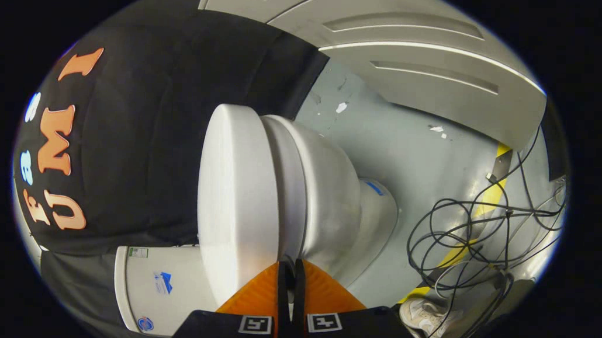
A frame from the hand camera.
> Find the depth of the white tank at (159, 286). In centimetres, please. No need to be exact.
In camera coordinates, the white tank at (159, 286) has a depth of 31 cm.
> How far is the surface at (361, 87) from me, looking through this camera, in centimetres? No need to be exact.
The surface at (361, 87) lies at roughly 62 cm from the camera.
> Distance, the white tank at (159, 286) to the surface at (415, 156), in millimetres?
The direct distance between the white tank at (159, 286) and the surface at (415, 156) works out to 818 mm.
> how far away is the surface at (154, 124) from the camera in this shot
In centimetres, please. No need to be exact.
Measured from the camera, the surface at (154, 124) is 63 cm away.
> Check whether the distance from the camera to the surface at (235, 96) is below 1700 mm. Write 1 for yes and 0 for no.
1
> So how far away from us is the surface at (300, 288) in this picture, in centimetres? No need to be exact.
The surface at (300, 288) sits 9 cm from the camera.
